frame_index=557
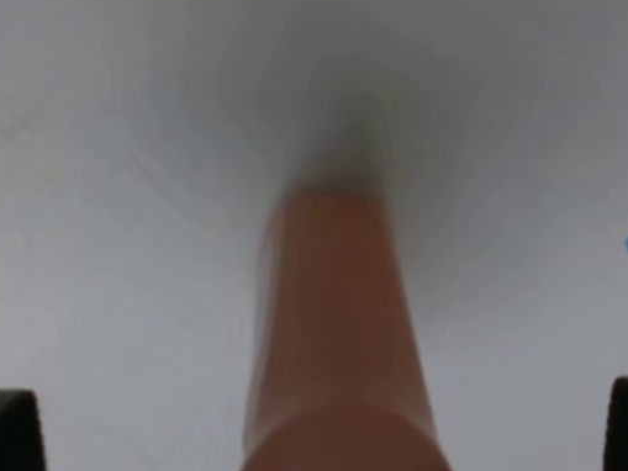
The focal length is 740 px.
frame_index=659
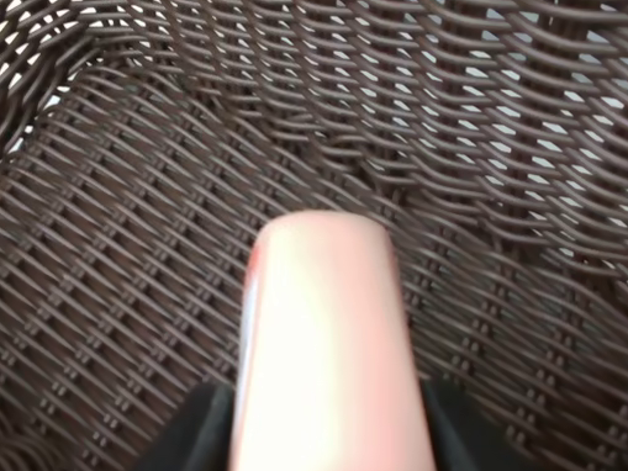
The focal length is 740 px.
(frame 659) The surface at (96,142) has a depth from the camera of 298 millimeters.
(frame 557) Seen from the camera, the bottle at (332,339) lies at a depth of 111 millimeters.
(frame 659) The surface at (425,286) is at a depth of 252 millimeters.
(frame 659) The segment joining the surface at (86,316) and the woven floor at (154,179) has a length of 58 millimeters.
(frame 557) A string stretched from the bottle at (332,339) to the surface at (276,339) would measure 11 millimeters.
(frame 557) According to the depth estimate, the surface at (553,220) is 183 millimeters from the camera.
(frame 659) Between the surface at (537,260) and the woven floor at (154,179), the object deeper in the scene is the woven floor at (154,179).
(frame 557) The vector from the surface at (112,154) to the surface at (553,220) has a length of 106 millimeters.
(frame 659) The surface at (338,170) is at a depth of 272 millimeters.
